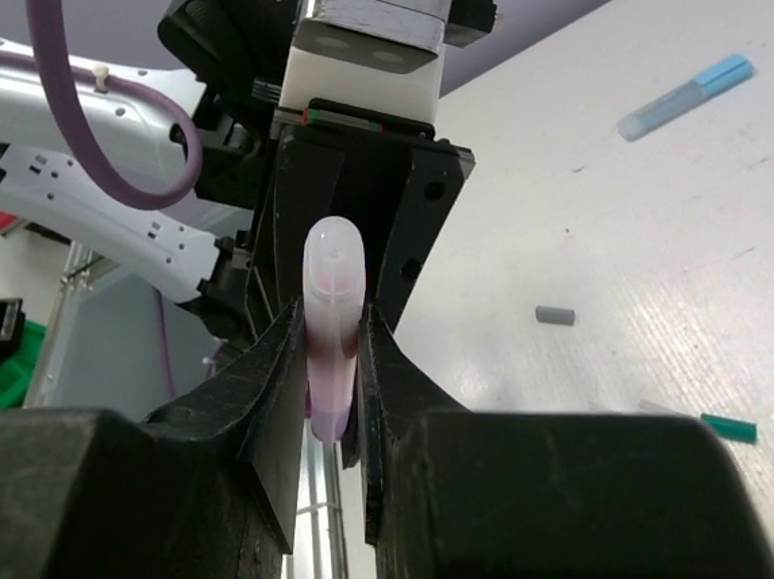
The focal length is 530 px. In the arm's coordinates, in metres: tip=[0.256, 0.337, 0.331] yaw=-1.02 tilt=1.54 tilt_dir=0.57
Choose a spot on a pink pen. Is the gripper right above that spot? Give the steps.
Pink pen: at (334, 258)
Spot straight below the gripper: (590, 520)
Offset right in the image ≈ 0.017 m (measured parallel to the ground, though from here the point appears left of the landing spot)
Offset up in the image ≈ -0.002 m
Image right, in the arm's axes = (cos(yaw), sin(yaw)) = (cos(-1.02), sin(-1.02)) = (0.523, -0.852)
Image up, in the arm's axes = (-sin(yaw), cos(yaw)) = (0.852, 0.523)
Move = offset right · image right + offset up · image up = 0.017 · (0.523, -0.852) + (-0.002) · (0.852, 0.523) = (0.007, -0.016) m
Target = tip + move = (0.256, 0.337) + (0.007, -0.016) = (0.263, 0.321) m
Length of the move = √(0.007² + (-0.016)²) = 0.017 m
Lined up (within 0.02 m)? 0.017 < 0.02, so yes
